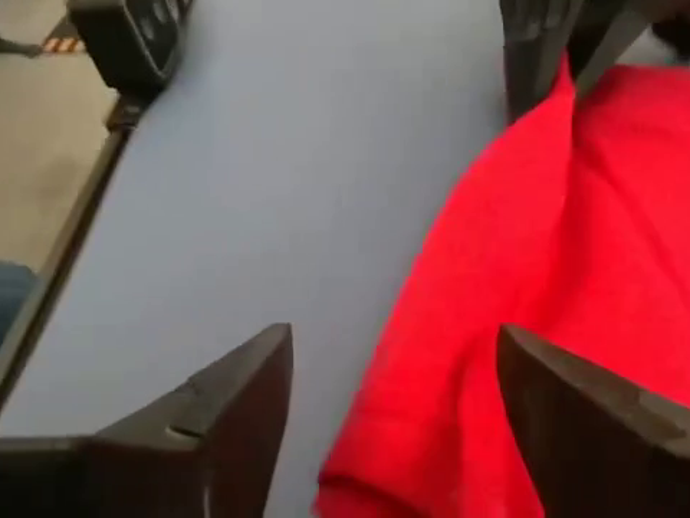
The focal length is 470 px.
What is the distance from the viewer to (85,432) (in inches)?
6.00

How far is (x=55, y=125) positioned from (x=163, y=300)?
5.938ft

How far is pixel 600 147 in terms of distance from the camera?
20.2 cm

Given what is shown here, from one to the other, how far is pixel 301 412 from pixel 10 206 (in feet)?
5.418

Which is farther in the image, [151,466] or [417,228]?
[417,228]

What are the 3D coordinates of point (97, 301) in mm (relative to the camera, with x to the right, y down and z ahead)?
(-95, 16, 180)

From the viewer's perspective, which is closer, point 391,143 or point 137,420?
point 137,420

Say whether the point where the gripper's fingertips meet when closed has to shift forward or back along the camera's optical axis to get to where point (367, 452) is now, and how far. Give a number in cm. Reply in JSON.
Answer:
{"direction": "forward", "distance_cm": 3.0}

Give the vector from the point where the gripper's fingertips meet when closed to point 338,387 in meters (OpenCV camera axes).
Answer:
(-0.014, 0.023, 0.046)

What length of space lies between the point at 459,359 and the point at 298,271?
6.8 centimetres

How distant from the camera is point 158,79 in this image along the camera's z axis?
0.240m

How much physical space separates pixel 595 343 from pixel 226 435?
136 mm

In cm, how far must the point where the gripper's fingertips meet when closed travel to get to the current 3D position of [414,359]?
4.7

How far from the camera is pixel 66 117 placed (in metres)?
1.674

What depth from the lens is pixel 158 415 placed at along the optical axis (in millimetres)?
64

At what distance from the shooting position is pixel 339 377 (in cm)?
15.6

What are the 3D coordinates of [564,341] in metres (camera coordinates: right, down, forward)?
(0.074, 0.028, 0.157)

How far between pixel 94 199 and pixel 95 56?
7.4 centimetres

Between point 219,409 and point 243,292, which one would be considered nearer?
point 219,409

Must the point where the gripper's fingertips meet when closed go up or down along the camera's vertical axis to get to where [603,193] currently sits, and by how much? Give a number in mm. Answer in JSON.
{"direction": "up", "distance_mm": 46}

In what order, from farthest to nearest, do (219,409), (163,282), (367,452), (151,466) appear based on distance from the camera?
(163,282)
(367,452)
(219,409)
(151,466)

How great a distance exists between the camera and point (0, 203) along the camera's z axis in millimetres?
1455

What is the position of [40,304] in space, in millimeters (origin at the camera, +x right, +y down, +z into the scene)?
(-118, 18, 183)

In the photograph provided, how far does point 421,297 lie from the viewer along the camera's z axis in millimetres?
165

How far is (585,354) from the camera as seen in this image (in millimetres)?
154

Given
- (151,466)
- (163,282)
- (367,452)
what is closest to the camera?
(151,466)

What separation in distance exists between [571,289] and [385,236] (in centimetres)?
7.1
